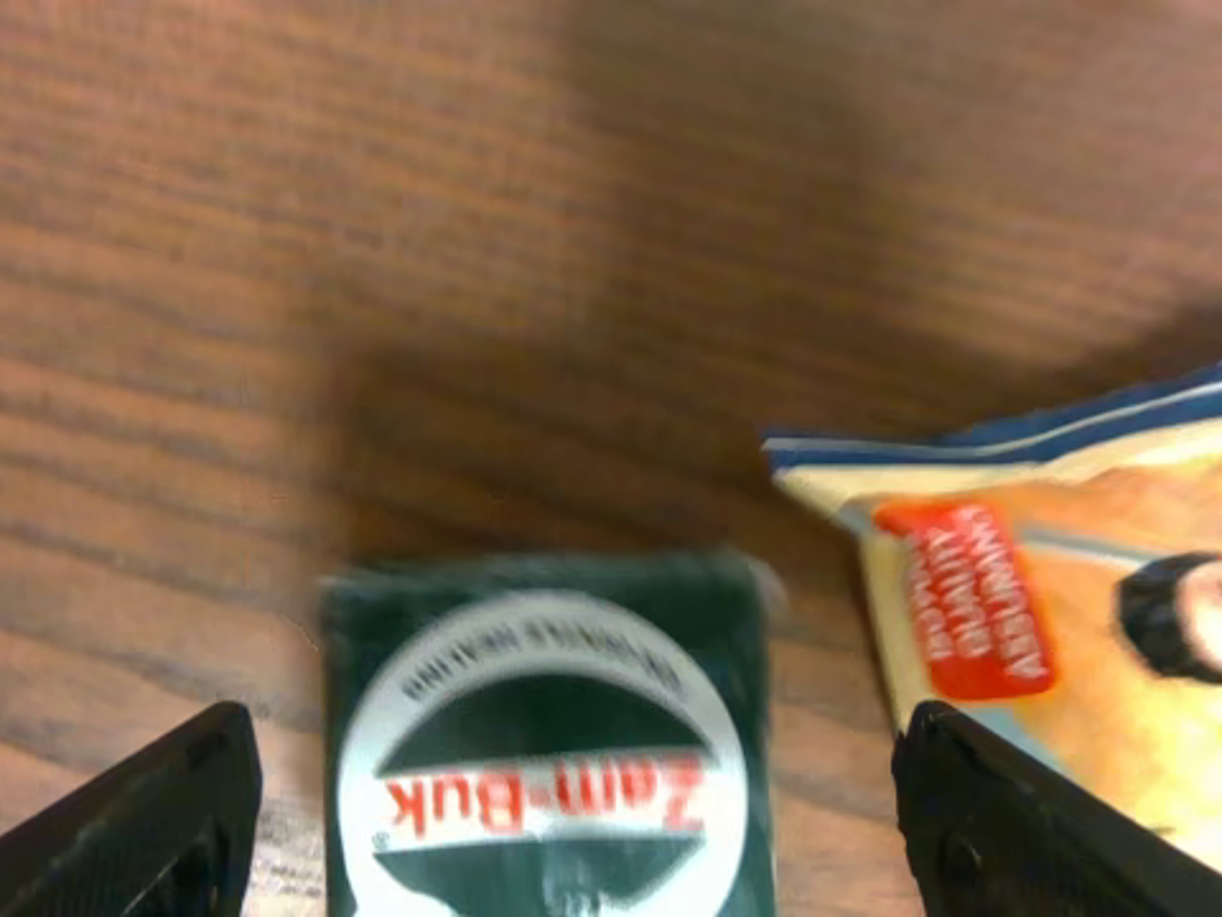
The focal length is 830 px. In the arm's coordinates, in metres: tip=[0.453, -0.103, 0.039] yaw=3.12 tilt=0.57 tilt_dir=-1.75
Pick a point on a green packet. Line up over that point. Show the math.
Green packet: pixel (551, 704)
Going straight down, the gripper lands at: (548, 719)
Offset right in the picture ≈ 0.000 m
Offset up in the picture ≈ 0.002 m
Picture right, in the arm's axes = (cos(yaw), sin(yaw)) = (cos(3.12), sin(3.12)) = (-1.000, 0.022)
Picture up, in the arm's axes = (-sin(yaw), cos(yaw)) = (-0.022, -1.000)
Move = offset right * picture right + offset up * picture up = 0.000 * (-1.000, 0.022) + 0.002 * (-0.022, -1.000) = (0.000, -0.002) m
New position = tip + move = (0.453, -0.103) + (0.000, -0.002) = (0.453, -0.105) m
Distance to move = sqrt(0.000^2 + (-0.002)^2) = 0.002 m
Lined up to begin with (within 0.02 m)? 0.002 < 0.02, so yes
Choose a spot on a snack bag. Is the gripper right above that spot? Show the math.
Snack bag: pixel (1121, 543)
Going straight down, the gripper lands at: (548, 719)
Offset right in the picture ≈ 0.073 m
Offset up in the picture ≈ 0.025 m
Picture right, in the arm's axes = (cos(yaw), sin(yaw)) = (cos(3.12), sin(3.12)) = (-1.000, 0.022)
Picture up, in the arm's axes = (-sin(yaw), cos(yaw)) = (-0.022, -1.000)
Move = offset right * picture right + offset up * picture up = 0.073 * (-1.000, 0.022) + 0.025 * (-0.022, -1.000) = (-0.074, -0.023) m
New position = tip + move = (0.453, -0.103) + (-0.074, -0.023) = (0.379, -0.126) m
Distance to move = sqrt((-0.074)^2 + (-0.023)^2) = 0.077 m
Lined up (within 0.02 m)? 0.077 >= 0.02, so no
